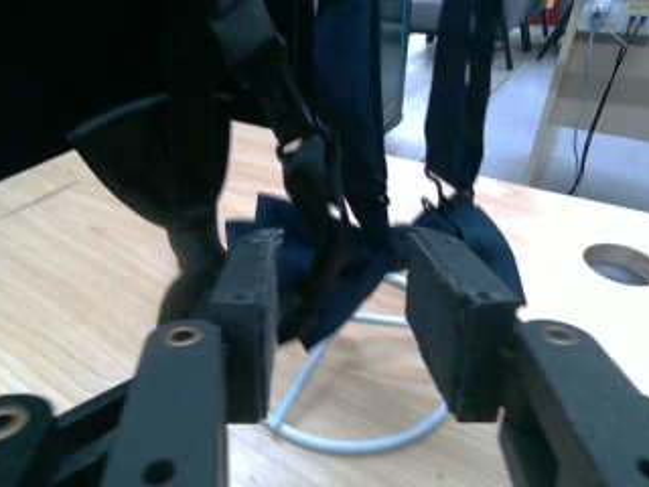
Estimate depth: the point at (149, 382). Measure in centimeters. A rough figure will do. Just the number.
6
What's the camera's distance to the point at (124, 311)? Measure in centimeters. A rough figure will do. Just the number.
29
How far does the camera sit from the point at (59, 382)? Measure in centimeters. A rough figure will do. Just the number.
24
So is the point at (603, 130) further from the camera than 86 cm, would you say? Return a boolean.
True
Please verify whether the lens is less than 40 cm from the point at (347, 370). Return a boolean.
True
